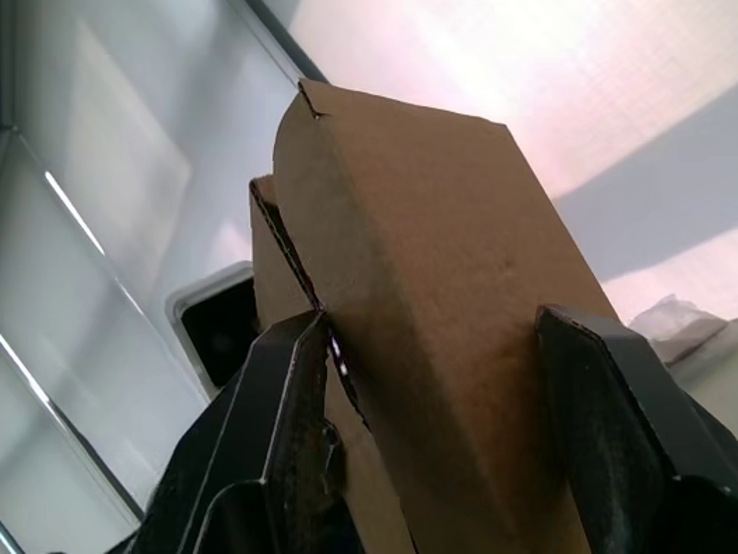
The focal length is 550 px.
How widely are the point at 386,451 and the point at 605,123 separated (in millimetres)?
827

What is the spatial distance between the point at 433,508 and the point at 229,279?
15.9cm

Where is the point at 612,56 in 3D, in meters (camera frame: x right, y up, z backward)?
(0.347, 0.313, -0.760)

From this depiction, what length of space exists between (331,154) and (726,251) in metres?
0.84

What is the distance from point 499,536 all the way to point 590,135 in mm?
849

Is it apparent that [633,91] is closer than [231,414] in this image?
No

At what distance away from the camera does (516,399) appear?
8.6 centimetres

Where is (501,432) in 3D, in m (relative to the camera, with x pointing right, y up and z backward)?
(0.020, -0.024, -0.081)

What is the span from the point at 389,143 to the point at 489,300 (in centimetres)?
3.4

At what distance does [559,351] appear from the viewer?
85 mm

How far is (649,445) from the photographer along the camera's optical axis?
0.06 metres

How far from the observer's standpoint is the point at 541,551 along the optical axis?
0.249 feet

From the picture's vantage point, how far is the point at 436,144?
0.361 feet

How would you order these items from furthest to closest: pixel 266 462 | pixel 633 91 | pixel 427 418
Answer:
pixel 633 91
pixel 427 418
pixel 266 462

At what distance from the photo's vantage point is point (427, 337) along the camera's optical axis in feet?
0.27

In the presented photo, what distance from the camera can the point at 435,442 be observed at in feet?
0.28

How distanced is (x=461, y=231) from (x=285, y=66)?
1.14 meters

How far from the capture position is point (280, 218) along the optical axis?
12.0 cm

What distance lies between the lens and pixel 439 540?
0.294ft

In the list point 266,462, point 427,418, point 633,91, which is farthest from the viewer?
point 633,91

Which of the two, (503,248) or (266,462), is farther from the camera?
(503,248)

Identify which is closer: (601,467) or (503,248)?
(601,467)

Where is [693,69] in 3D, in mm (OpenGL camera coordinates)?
(425, 272, -690)
